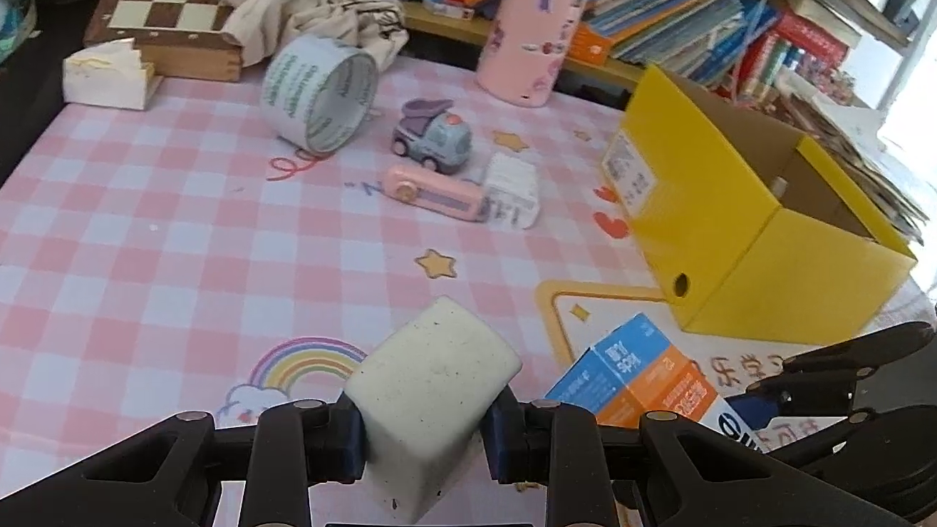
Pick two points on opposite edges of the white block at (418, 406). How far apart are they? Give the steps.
Physical size ≈ 3.0 cm
Edges: (358, 366), (470, 440)
Size in pixels = √((470 − 358)² + (440 − 366)²) = 134 px
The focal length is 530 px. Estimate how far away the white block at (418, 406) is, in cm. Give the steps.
Depth = focal length × physical size ÷ size in pixels = 530 × 3.0 ÷ 134 = 11.9 cm
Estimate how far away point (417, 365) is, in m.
0.118
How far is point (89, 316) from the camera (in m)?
0.231
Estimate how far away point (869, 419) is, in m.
0.131
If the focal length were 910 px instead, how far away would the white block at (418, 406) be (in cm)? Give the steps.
Depth = focal length × physical size ÷ size in pixels = 910 × 3.0 ÷ 134 = 20.4 cm
